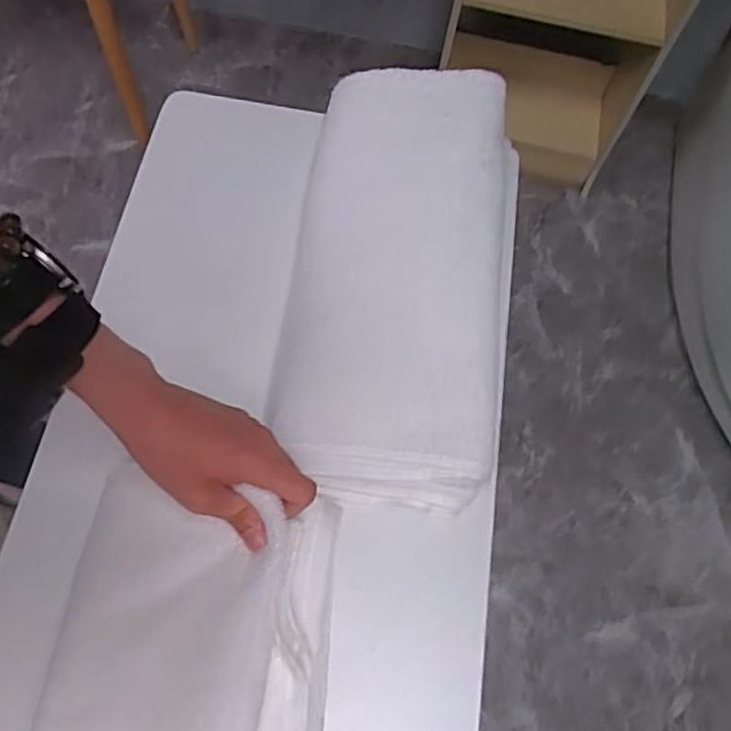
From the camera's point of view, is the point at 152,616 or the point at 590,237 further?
the point at 590,237

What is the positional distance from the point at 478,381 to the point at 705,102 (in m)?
1.416

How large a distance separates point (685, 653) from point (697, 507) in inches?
11.06

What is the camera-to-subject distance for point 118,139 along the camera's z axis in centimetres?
159.1

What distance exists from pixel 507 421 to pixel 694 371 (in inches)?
17.21

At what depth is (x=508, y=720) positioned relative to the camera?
4.009ft

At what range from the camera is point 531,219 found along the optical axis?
1.635 metres

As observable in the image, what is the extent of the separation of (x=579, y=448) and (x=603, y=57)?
0.919 metres

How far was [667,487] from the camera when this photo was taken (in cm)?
139.6

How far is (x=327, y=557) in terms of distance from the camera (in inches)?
20.45

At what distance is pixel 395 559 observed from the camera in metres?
0.576

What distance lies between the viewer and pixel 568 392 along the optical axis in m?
1.446

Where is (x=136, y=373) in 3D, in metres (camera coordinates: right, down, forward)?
(-0.142, 0.005, 0.419)

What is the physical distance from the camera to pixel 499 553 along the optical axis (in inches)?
52.15

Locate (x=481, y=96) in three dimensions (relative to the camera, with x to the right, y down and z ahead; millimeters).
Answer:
(111, -258, 648)

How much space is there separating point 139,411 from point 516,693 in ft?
3.544

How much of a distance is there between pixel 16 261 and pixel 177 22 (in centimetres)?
164.6

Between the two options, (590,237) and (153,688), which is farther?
(590,237)

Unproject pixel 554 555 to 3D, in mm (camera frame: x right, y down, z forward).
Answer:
(364, 366, 1318)

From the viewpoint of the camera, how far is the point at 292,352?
58.6 cm

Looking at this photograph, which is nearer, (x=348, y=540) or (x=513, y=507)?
(x=348, y=540)

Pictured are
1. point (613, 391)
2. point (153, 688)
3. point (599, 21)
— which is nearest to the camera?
point (153, 688)

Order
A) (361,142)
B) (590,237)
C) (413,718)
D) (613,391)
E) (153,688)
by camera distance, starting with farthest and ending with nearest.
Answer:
(590,237) → (613,391) → (361,142) → (413,718) → (153,688)
